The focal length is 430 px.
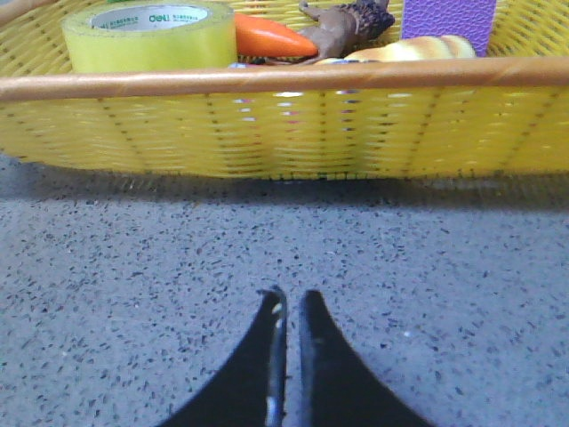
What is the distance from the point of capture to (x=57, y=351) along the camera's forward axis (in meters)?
0.16

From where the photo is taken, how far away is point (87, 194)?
0.23 meters

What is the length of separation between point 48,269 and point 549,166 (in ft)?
0.75

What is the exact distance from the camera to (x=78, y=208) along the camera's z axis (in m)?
0.22

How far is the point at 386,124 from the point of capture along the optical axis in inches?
7.11

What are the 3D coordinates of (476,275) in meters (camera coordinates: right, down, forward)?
(0.077, 0.029, 0.179)

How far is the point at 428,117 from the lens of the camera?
175 mm

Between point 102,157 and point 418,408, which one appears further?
point 102,157

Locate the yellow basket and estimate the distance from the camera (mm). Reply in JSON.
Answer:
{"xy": [293, 124], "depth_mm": 184}

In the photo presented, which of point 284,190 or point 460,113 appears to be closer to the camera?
point 460,113

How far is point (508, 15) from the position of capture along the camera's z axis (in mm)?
364

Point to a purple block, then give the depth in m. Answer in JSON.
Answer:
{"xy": [448, 19], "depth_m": 0.304}

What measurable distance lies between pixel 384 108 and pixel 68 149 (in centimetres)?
15.6

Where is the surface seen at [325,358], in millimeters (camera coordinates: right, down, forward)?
(7, 28, 80)

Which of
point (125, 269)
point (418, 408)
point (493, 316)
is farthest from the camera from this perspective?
point (125, 269)

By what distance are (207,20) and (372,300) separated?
209 mm

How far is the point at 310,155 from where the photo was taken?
0.672 feet

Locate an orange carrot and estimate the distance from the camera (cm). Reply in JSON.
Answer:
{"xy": [271, 38], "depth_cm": 33.3}

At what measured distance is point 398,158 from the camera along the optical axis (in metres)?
0.20

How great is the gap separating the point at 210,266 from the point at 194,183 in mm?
65
